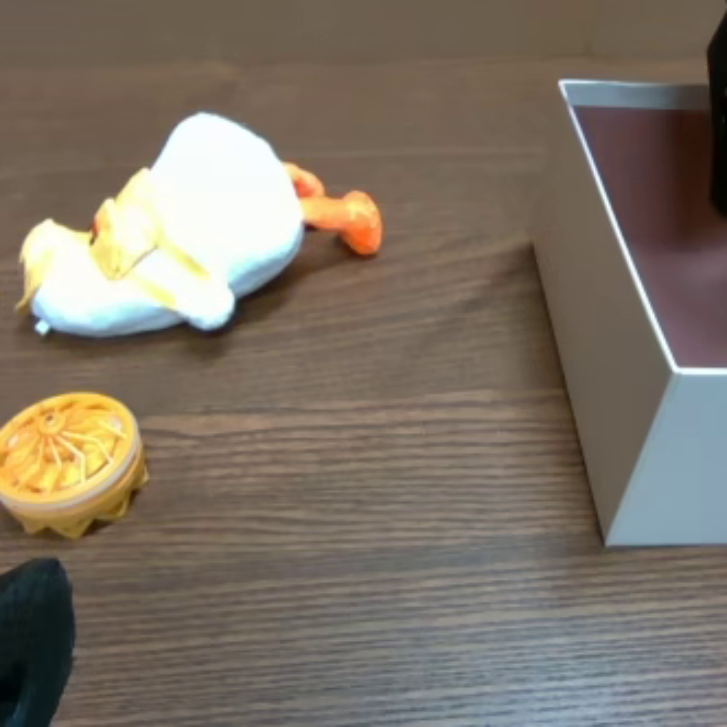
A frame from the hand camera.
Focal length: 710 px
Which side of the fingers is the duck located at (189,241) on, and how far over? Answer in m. It comes to 0.10 m left.
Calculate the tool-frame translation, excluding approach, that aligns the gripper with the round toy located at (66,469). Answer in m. Go 0.12 m left and 0.07 m down.
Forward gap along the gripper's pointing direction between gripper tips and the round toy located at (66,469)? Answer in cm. 13 cm in the pointing direction.
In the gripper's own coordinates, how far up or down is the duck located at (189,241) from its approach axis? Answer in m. The gripper should go 0.02 m down.
